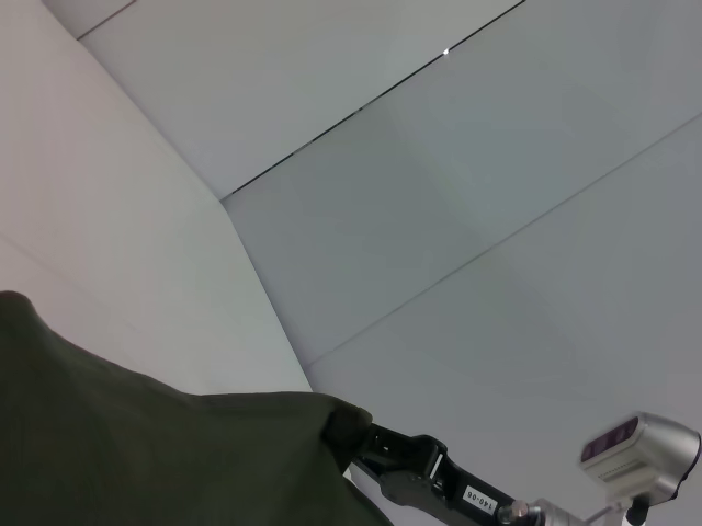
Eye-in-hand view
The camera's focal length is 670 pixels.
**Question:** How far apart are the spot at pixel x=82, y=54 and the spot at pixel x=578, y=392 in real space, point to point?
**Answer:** It's about 77.8 centimeters.

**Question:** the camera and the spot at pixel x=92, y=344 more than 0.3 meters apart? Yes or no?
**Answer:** yes

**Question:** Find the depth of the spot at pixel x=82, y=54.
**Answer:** I'd estimate 89.1 centimeters.

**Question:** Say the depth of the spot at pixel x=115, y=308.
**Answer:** Maybe 48.3 centimeters.

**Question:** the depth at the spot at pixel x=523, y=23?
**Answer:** 121.8 centimeters, roughly.

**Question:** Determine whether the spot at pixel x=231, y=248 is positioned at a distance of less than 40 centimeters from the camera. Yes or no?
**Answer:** no

